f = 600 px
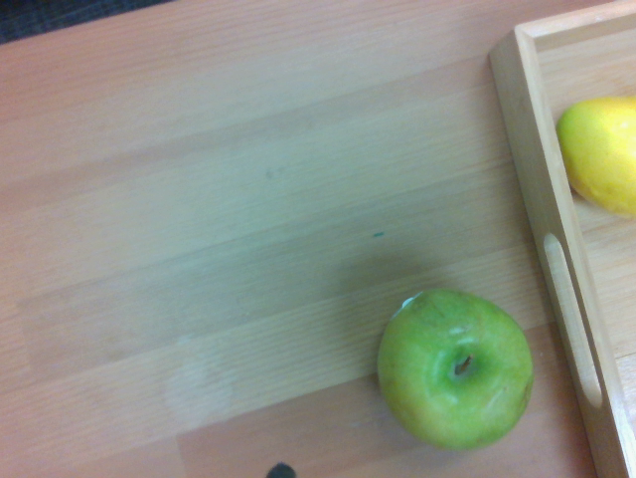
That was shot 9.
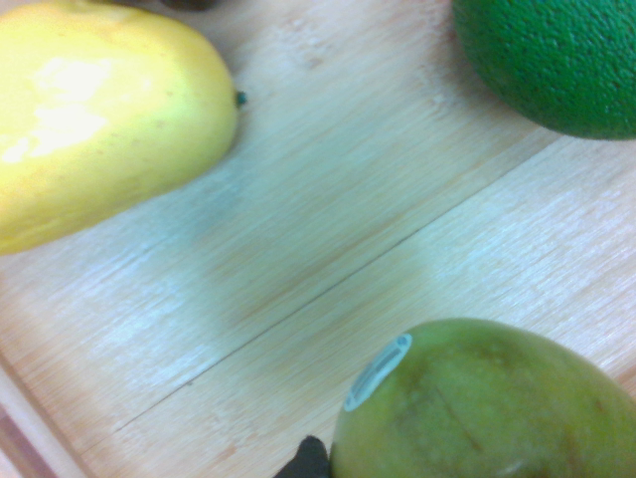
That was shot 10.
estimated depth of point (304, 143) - 21.1 cm
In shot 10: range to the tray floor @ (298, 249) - 21.4 cm
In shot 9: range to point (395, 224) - 29.8 cm
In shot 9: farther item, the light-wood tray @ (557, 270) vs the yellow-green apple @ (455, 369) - the light-wood tray
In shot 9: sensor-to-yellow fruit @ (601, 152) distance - 27.3 cm
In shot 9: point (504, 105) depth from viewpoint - 29.8 cm
